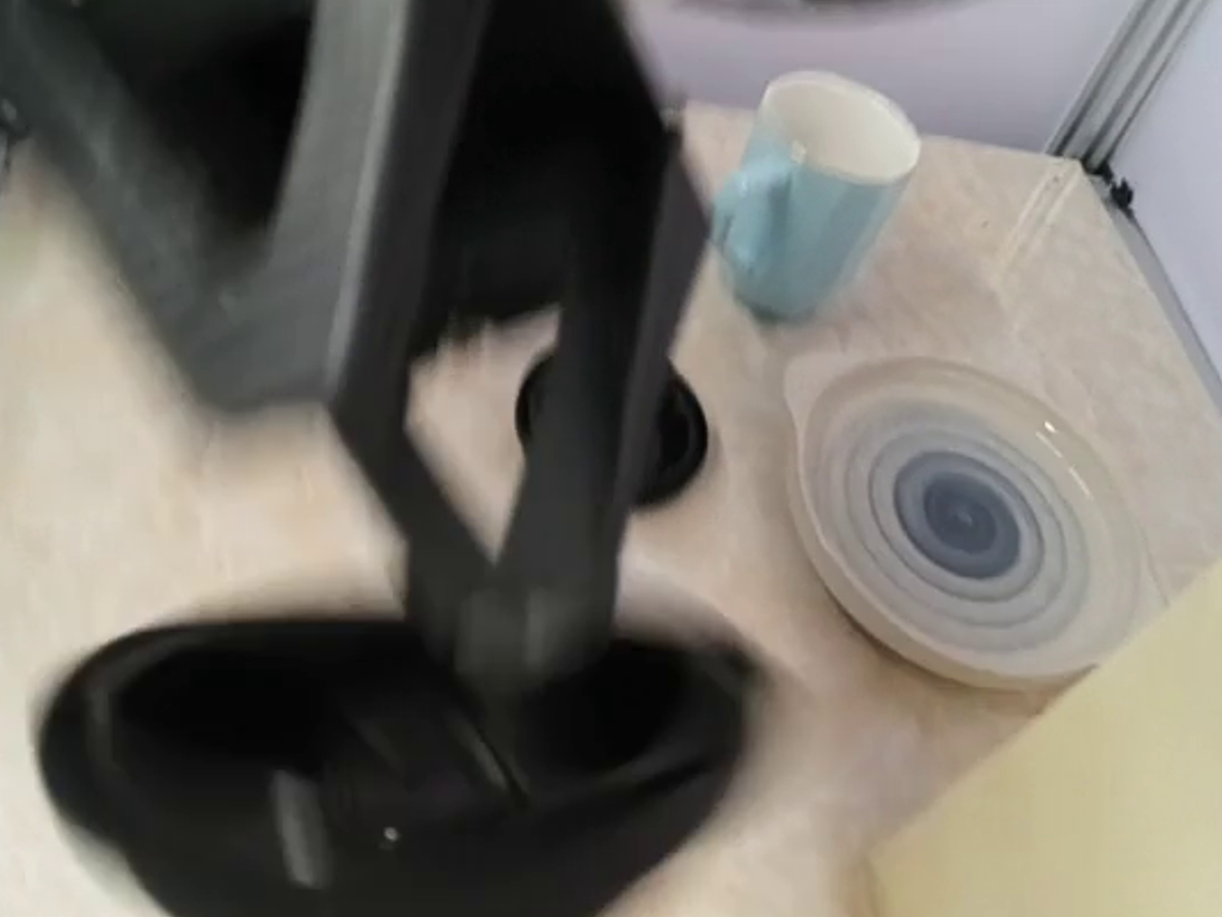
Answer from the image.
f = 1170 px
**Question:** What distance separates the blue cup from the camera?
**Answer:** 54.0 cm

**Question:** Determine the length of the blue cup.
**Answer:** 13.2 cm

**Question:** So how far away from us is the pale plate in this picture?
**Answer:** 54.7 cm

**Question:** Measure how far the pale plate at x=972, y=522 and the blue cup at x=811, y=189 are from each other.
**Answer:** 17.8 cm

